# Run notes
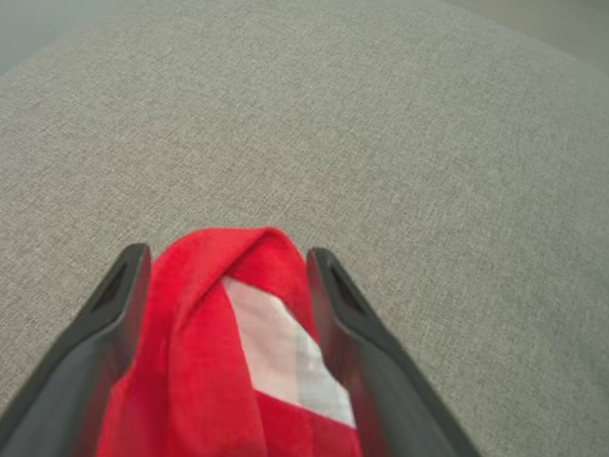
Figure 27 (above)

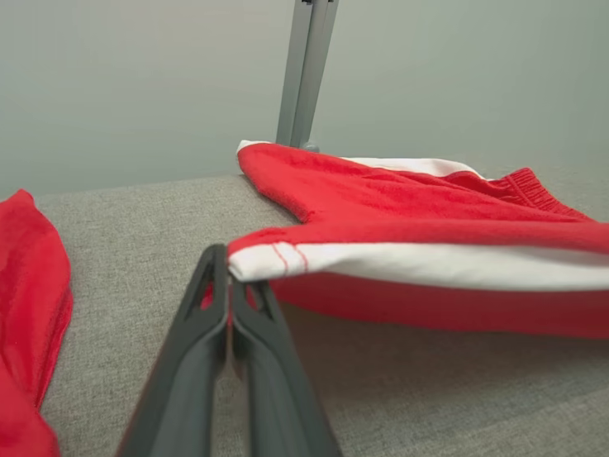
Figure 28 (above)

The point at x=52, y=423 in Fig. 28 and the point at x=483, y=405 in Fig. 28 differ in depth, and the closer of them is the point at x=52, y=423 in Fig. 28.
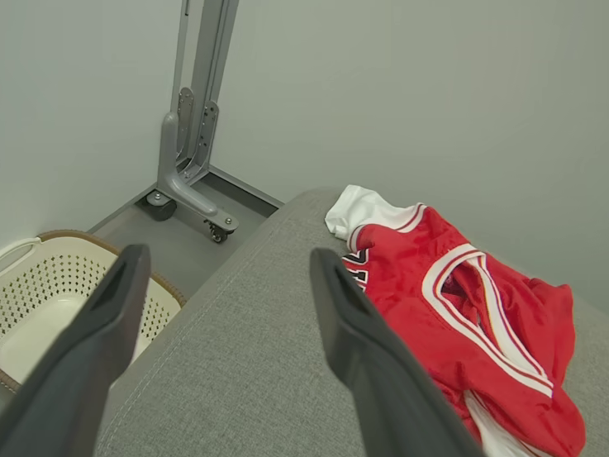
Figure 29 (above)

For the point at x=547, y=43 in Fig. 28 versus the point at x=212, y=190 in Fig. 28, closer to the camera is the point at x=212, y=190 in Fig. 28.
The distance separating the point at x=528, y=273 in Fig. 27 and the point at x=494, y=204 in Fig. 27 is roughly 42 mm.
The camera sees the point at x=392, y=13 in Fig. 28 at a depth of 569 mm.
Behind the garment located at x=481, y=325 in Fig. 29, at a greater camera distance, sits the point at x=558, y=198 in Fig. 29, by 333 mm.
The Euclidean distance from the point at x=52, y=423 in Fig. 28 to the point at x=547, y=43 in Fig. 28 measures 813 mm.
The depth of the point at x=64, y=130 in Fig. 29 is 497 mm.
